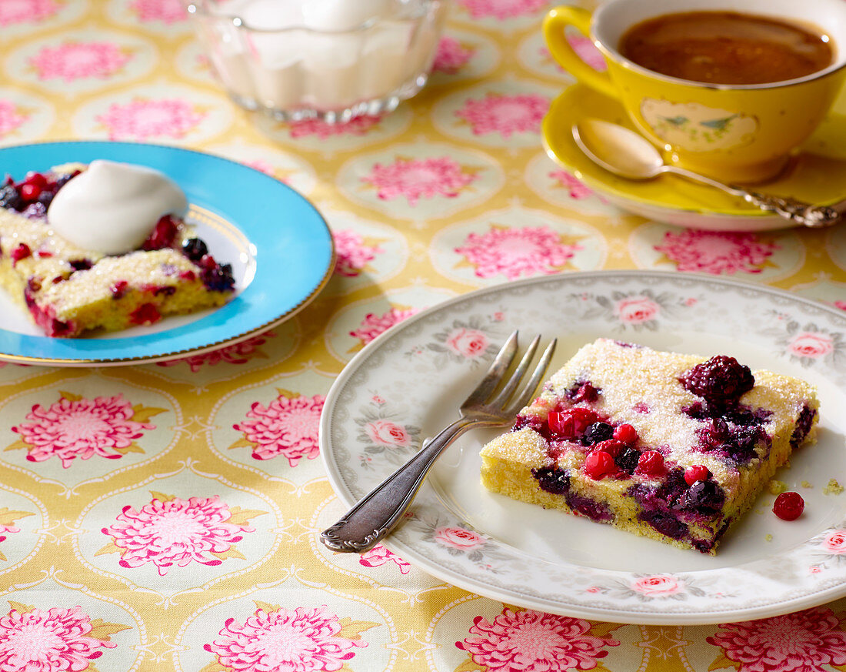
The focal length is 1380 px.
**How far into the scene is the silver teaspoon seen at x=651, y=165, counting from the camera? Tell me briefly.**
I'd say 0.568 meters.

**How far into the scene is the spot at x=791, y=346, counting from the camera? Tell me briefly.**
I'd say 0.472 meters.

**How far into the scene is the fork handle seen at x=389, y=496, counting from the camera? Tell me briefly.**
I'd say 0.404 meters.

